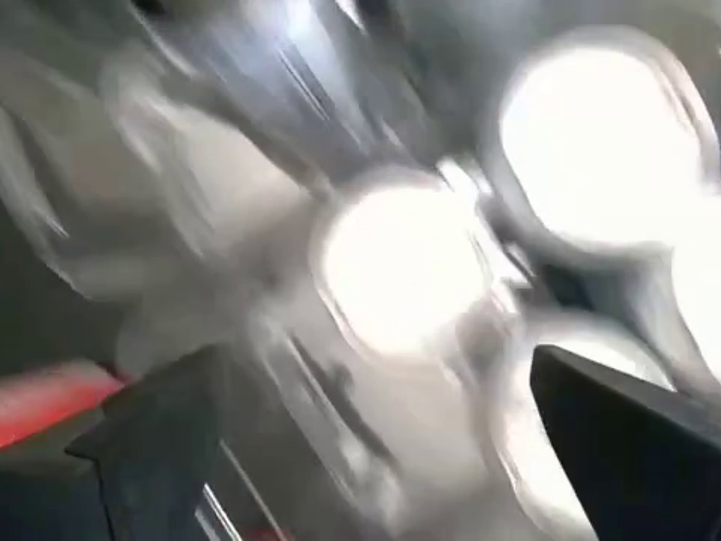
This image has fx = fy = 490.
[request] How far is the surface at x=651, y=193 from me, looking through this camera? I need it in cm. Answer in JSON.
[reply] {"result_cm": 14.8}
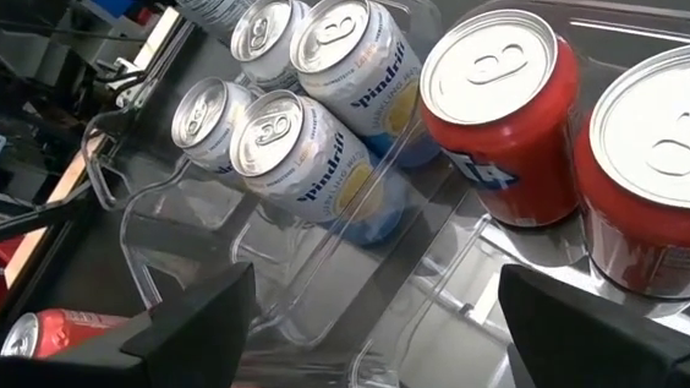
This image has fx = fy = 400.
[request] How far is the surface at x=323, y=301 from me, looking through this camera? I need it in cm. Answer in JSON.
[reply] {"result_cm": 31.5}
